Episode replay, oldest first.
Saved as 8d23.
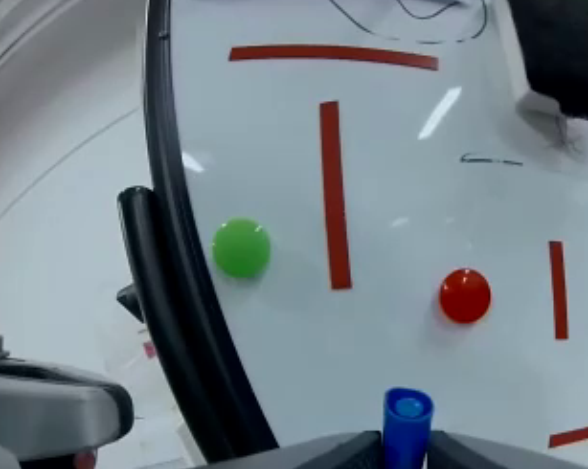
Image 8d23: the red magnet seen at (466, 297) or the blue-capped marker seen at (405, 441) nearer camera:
blue-capped marker
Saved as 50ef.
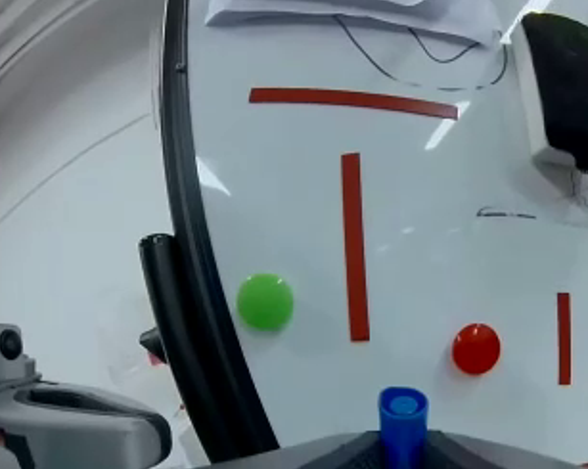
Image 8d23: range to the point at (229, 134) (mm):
174
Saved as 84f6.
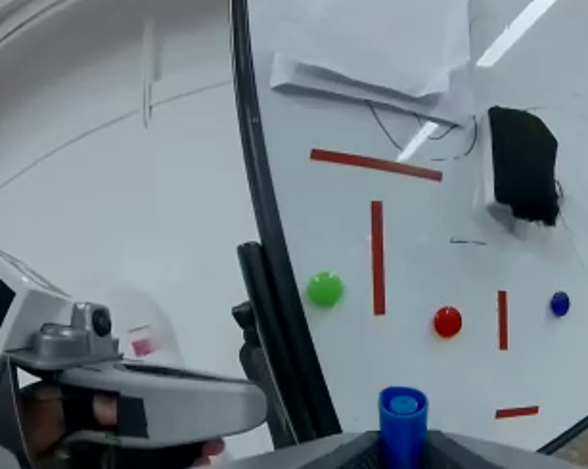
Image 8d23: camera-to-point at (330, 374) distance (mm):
141
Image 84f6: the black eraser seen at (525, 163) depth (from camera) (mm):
222
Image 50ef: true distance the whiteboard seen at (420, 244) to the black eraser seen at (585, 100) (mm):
138
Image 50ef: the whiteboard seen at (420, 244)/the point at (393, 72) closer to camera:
whiteboard seen at (420, 244)
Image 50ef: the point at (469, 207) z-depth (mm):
149
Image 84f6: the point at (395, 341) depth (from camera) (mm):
237
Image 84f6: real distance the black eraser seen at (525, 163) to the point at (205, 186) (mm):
1259
